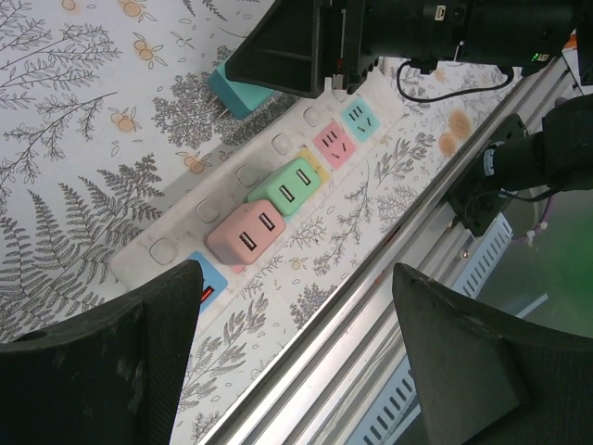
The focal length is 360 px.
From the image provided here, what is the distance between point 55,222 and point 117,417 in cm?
20.6

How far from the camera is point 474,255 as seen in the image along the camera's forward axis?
43.2cm

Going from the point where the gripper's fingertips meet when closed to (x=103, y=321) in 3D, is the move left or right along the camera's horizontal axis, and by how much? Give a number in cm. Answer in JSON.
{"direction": "left", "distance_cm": 4.5}

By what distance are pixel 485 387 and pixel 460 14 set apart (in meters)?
0.197

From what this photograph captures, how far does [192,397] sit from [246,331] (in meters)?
0.062

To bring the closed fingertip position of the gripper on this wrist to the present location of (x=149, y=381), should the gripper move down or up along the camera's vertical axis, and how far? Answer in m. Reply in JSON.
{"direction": "down", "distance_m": 0.024}

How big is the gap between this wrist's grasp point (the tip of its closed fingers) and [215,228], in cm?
12.6

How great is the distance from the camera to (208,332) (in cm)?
27.9

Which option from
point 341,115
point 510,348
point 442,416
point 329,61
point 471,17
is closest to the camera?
point 510,348

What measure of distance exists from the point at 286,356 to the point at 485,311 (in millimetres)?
241

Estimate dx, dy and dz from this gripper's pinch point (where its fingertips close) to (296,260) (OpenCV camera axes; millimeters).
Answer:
(1, 15, 172)

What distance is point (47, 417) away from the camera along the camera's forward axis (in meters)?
0.062

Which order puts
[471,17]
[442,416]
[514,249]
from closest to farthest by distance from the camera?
[442,416] → [471,17] → [514,249]

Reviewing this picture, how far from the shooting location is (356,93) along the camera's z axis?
0.339 m

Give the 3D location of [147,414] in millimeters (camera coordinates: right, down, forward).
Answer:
(-39, 51, 96)

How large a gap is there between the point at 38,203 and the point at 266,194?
0.498 ft

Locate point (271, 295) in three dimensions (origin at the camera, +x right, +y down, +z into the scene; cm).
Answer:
(-1.8, 6.1, 30.7)

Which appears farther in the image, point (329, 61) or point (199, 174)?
point (199, 174)

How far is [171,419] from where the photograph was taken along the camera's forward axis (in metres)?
0.115

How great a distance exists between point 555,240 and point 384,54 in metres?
0.452

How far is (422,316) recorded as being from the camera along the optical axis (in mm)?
111

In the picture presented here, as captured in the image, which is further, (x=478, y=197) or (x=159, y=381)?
(x=478, y=197)

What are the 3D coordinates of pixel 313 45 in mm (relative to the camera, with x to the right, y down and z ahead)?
(12, -104, 213)

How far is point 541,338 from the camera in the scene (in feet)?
0.231

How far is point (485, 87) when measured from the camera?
49.0 centimetres

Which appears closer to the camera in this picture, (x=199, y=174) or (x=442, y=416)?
(x=442, y=416)

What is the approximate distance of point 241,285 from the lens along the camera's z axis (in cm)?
26.4
